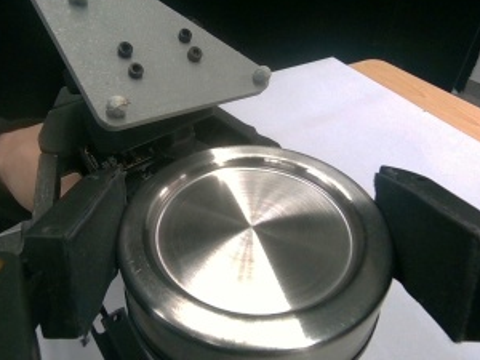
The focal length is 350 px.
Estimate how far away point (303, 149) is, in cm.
40.4
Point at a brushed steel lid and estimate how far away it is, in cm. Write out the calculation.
Location: (255, 250)
Endpoints: (119, 251), (389, 251)
Size in the image = 389 - 119 = 270 px
Physical size ~ 6.1 cm
Distance = focal length * physical size / size in the image = 350 * 6.1 / 270 = 7.9 cm
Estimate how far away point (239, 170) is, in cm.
9.3
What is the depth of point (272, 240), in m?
0.08
